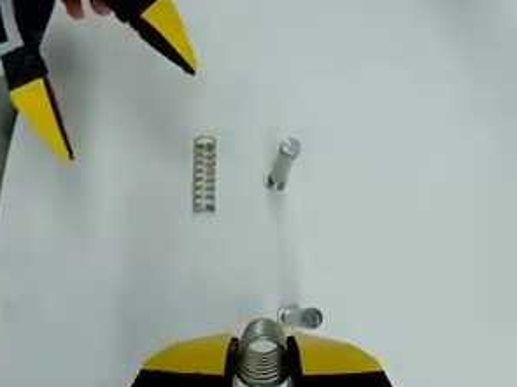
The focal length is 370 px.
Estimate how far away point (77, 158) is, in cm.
25.5
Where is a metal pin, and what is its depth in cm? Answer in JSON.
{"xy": [291, 147], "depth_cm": 20.8}
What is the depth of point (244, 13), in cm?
32.3
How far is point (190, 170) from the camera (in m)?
0.259
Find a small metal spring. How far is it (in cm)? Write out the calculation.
Position in the image: (205, 146)
Endpoints: (202, 213), (205, 137)
Apparent size = sqrt((205 - 202)^2 + (213 - 137)^2) = 76 px
True size ≈ 5.5 cm
Distance = focal length * true size / apparent size = 370 * 5.5 / 76 = 26.8 cm
